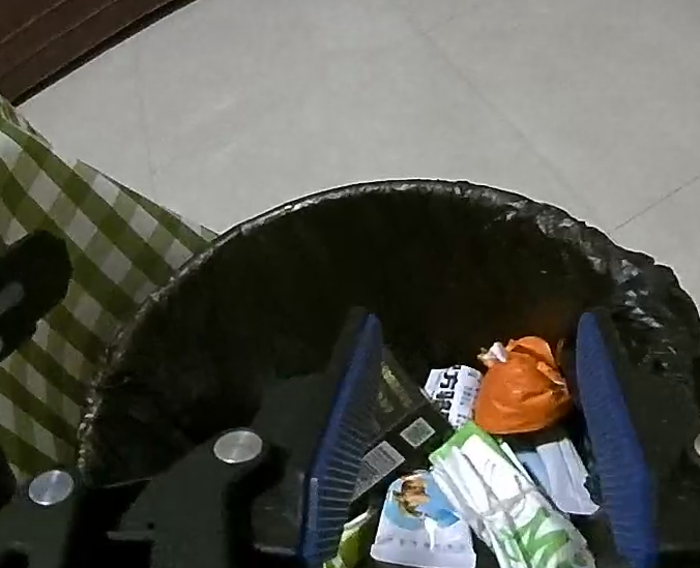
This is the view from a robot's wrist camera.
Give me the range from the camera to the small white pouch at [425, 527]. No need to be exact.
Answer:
254 mm
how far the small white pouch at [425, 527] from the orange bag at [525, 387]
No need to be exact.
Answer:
73 mm
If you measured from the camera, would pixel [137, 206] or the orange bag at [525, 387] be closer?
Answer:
the orange bag at [525, 387]
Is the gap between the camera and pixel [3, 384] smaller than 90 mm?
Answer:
nope
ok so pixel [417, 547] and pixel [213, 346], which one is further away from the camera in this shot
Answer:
pixel [213, 346]
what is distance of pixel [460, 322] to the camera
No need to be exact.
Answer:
298 mm
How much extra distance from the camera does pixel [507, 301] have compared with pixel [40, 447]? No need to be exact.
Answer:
50 mm
